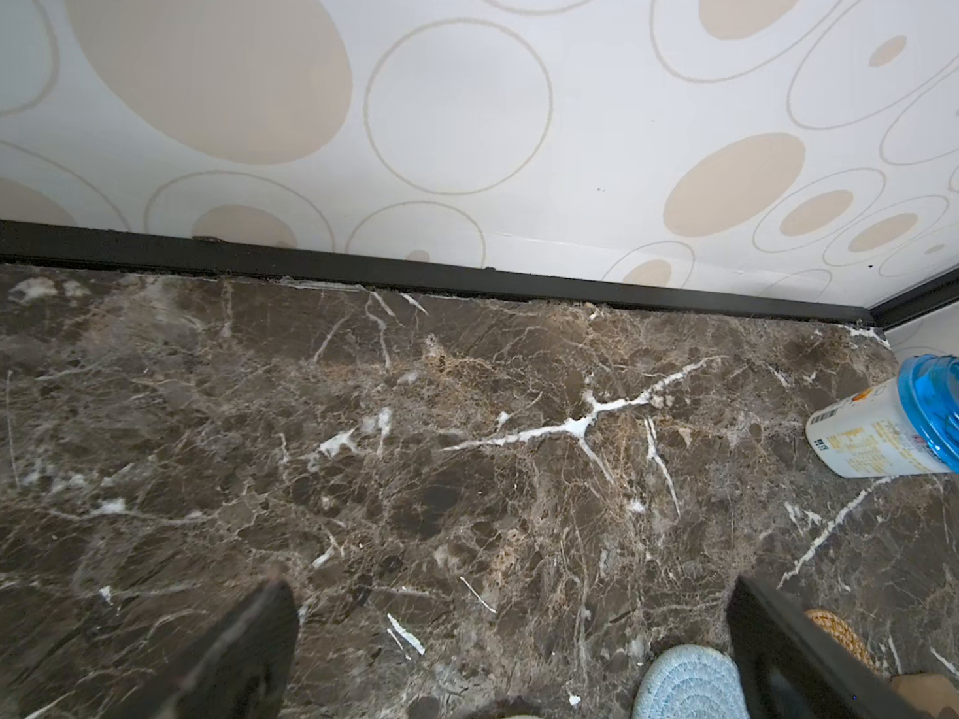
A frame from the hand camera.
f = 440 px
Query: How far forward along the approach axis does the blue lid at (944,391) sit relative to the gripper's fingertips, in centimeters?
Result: The blue lid at (944,391) is 22.0 centimeters ahead.
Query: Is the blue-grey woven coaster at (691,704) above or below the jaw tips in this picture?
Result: The blue-grey woven coaster at (691,704) appears below the jaw tips in the picture.
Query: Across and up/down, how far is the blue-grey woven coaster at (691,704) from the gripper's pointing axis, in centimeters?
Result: Go 10.9 centimeters to the right and 21.2 centimeters down.
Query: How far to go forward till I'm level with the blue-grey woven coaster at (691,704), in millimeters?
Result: Something like 87 millimeters.
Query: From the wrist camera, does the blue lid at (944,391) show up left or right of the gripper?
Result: Right!
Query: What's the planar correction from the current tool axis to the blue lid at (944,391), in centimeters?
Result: In the gripper frame, pointing the fingers straight at the blue lid at (944,391) calls for a shift of 32.4 centimeters to the right and 8.4 centimeters down.
